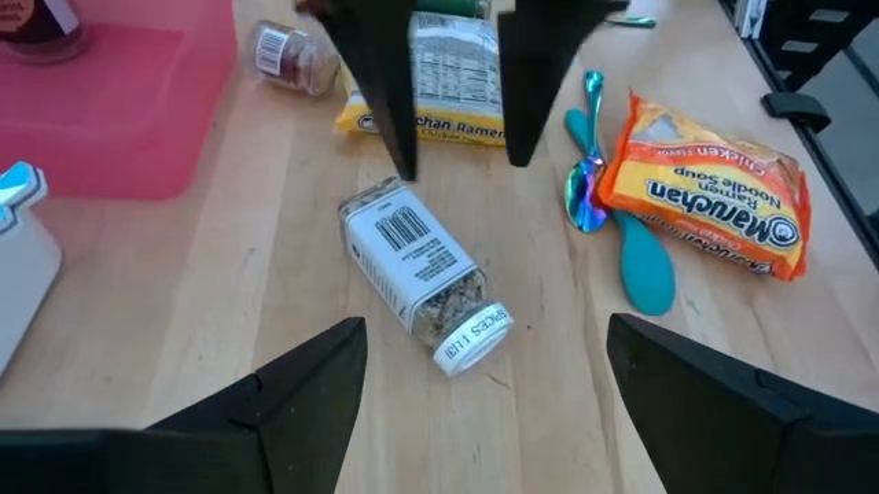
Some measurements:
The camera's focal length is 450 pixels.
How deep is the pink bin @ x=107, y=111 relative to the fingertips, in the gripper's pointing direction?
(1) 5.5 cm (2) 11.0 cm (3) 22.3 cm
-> 3
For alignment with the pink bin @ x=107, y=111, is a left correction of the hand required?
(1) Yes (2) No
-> 1
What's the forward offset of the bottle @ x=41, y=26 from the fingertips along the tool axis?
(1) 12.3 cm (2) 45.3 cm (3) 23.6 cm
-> 3
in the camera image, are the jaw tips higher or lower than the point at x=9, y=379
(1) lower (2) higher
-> 2
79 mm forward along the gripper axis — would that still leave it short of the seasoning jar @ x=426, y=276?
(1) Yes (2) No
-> 1
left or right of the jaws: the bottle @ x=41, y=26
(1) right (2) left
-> 2
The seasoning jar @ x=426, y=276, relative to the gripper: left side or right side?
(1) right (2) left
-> 2
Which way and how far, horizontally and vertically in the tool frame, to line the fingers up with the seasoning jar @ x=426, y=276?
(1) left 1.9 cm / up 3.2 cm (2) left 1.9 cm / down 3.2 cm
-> 2
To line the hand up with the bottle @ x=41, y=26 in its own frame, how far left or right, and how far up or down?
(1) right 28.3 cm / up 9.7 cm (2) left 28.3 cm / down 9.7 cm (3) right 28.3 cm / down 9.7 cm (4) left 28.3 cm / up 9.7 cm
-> 4
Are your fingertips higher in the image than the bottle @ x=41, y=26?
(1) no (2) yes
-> 1
